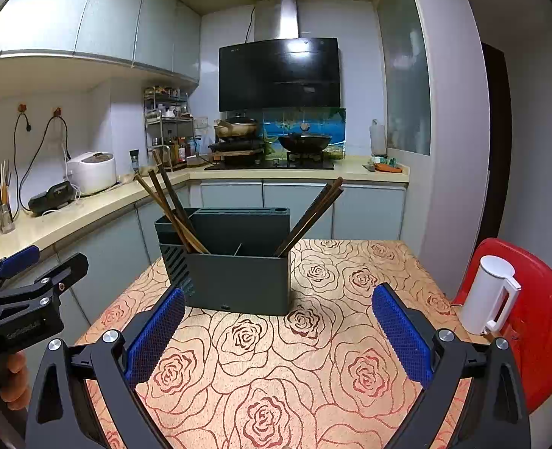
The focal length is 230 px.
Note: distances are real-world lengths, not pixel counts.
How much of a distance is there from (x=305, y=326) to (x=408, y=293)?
217 mm

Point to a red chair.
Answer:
[538, 315]

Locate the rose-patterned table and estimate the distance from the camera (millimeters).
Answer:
(318,353), 288 millimeters

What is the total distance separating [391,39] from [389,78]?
0.971 ft

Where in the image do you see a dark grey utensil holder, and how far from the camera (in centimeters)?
[239, 266], 33.6 centimeters

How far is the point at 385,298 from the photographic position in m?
0.090

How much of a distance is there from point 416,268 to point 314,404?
391 millimetres

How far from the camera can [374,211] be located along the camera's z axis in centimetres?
112.8

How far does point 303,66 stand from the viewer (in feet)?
4.226

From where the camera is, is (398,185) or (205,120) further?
(205,120)

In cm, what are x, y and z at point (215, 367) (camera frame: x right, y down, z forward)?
(-8.2, 19.5, 26.7)

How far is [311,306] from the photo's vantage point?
0.387 m

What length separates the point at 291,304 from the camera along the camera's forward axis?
395 mm

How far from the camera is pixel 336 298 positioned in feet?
1.317

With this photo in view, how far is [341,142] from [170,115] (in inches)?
47.67

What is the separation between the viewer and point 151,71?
1.024 meters

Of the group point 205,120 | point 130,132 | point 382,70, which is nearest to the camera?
point 130,132

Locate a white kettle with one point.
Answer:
(489, 296)

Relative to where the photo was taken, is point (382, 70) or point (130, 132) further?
point (382, 70)

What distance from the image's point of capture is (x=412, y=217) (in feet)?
3.225

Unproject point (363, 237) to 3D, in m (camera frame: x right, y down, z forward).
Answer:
(0.470, 0.072, 1.191)
